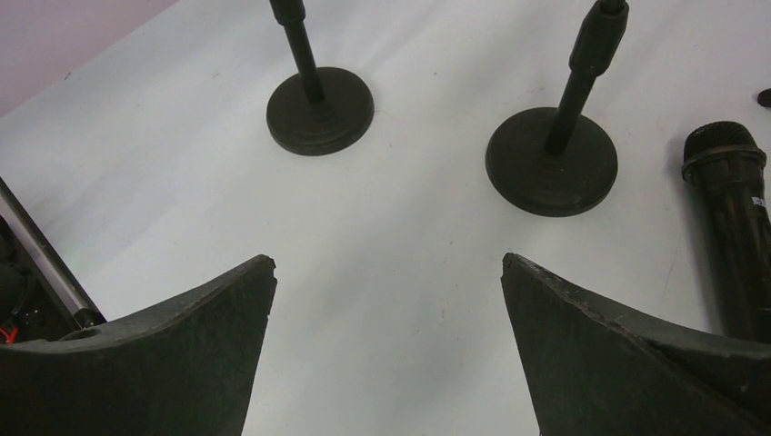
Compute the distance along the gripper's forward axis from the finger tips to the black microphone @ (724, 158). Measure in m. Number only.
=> 0.134
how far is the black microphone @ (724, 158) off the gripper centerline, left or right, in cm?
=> 24.7 right
